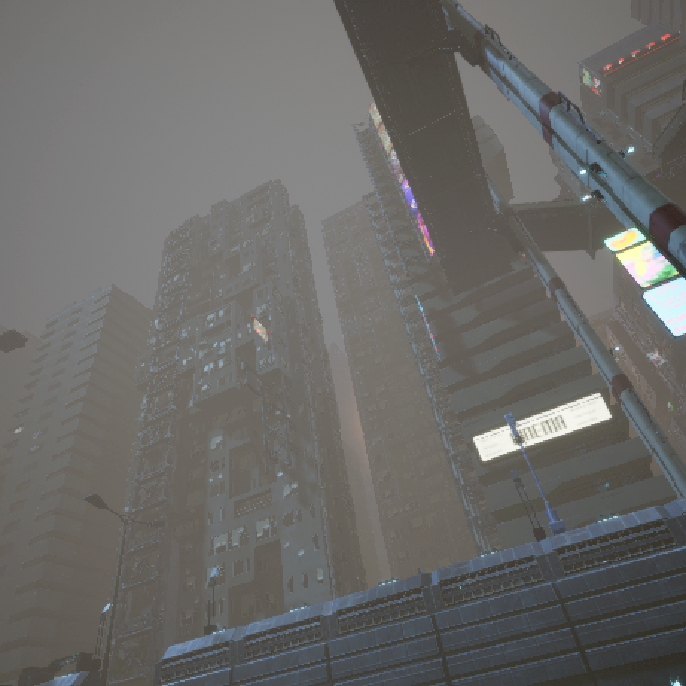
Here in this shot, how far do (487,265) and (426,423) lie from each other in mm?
34048

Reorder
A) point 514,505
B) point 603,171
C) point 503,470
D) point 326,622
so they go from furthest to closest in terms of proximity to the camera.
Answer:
point 503,470 > point 514,505 > point 326,622 > point 603,171

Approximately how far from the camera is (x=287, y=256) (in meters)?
71.0

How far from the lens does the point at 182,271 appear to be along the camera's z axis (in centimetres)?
7790

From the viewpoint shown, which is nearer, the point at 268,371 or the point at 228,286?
the point at 268,371

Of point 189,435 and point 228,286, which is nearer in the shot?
point 189,435

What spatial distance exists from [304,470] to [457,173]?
31.4 meters

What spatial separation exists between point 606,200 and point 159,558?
48.5m

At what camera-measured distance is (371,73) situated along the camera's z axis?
3261cm

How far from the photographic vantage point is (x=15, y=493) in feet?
222

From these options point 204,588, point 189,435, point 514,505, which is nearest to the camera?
point 514,505

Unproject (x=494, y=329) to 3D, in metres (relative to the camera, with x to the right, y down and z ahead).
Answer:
(14.31, -1.20, 45.06)

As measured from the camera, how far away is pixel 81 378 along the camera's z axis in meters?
76.9

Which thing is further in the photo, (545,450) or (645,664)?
(545,450)

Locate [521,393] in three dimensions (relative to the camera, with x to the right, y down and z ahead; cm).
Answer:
(1561, 449, 4160)

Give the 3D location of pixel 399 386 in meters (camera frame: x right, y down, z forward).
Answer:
(9.44, 7.36, 79.77)

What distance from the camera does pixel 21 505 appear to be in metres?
66.2

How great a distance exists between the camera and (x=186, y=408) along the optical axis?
2339 inches

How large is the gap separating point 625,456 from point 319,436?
2999 cm

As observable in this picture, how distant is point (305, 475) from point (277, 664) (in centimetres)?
2335

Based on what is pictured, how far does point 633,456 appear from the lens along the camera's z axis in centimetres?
3393

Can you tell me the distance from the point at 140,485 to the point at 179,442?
626cm

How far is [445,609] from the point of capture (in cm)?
2351
